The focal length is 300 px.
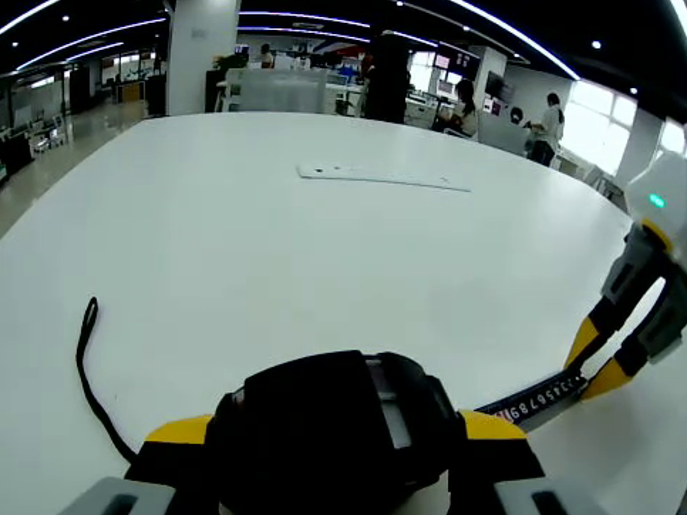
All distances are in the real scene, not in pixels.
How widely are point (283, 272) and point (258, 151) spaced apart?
1.120 feet

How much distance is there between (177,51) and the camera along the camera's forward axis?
11.655 feet

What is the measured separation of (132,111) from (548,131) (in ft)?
21.407

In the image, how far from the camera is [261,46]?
5145 mm

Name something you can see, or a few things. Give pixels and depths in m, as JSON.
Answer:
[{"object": "case", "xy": [332, 441], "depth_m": 0.062}]

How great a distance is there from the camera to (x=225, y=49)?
155.82 inches

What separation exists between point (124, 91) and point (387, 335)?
20.966ft

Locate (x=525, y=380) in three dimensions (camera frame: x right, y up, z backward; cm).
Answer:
(13.4, -8.7, -17.7)

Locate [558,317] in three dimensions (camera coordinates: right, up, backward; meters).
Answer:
(0.218, -0.057, -0.244)

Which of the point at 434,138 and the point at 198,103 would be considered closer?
the point at 434,138

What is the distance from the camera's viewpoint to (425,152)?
677mm

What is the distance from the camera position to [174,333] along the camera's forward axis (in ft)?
0.550

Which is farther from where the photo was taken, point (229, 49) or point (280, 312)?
point (229, 49)

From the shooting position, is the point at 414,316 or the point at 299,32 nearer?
the point at 414,316

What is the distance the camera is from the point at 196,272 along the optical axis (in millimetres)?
218

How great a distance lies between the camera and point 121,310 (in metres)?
0.171

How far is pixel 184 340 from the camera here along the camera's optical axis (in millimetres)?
165

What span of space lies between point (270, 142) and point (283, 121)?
0.803 feet
